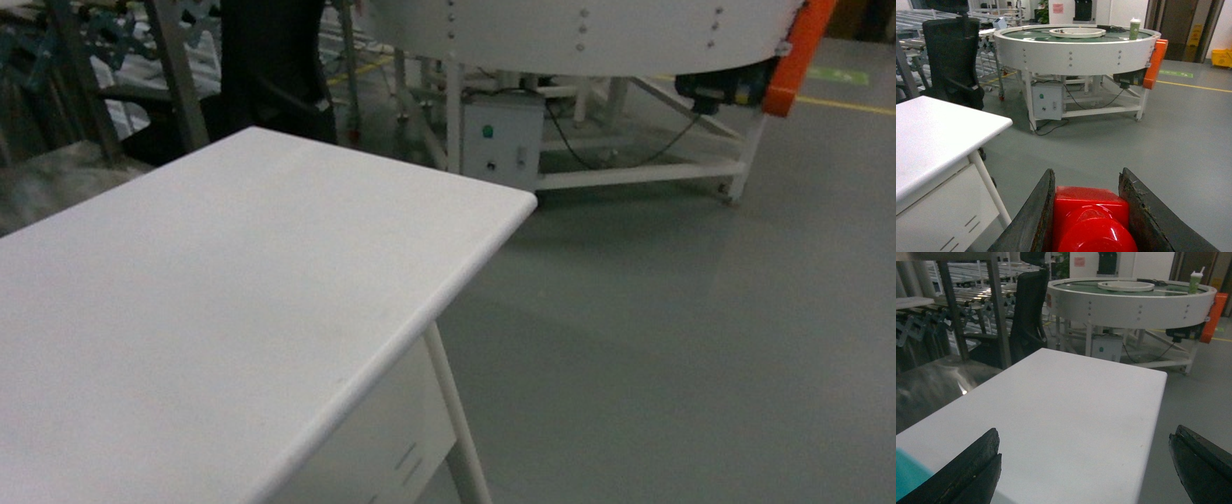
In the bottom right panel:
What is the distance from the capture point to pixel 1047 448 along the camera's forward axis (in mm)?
423

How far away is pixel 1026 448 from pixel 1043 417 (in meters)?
0.103

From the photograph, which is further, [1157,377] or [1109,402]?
[1157,377]

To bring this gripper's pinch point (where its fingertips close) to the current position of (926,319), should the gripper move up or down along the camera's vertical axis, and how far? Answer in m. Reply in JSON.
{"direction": "up", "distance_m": 0.438}

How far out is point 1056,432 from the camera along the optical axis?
464 millimetres

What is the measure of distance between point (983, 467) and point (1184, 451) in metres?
0.086

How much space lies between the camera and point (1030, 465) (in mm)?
387

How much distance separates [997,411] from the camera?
52.5 centimetres

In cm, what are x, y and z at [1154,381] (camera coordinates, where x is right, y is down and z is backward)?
(26.4, -0.4, -65.4)

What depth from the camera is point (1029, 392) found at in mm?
603

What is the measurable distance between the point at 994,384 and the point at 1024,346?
0.834 m

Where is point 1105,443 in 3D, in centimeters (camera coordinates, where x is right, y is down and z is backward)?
(7.5, 12.3, -43.4)

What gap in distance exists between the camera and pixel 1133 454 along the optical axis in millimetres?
409

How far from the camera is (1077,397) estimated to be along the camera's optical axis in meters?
0.579

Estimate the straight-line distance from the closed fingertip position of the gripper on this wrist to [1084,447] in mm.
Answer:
342

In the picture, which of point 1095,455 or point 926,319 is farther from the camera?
point 926,319

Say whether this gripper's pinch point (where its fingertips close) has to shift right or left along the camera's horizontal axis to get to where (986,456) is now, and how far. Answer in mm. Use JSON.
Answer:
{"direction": "left", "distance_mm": 43}

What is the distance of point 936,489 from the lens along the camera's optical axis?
0.065 m

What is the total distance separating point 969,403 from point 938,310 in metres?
1.229

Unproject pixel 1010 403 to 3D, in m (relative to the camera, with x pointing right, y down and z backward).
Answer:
(-0.150, 0.054, -0.553)

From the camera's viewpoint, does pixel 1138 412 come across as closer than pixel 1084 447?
No

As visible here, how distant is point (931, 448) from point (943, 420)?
8.6 cm

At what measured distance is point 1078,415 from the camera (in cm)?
51.4

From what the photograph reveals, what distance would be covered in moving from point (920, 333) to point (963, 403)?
3.643ft

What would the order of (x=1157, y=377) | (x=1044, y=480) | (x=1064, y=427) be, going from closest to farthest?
1. (x=1044, y=480)
2. (x=1064, y=427)
3. (x=1157, y=377)

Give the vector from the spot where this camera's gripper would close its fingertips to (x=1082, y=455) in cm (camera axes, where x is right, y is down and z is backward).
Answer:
(1.9, 11.6, -30.5)

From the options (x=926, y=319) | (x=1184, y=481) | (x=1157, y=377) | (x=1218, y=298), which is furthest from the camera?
(x=1218, y=298)
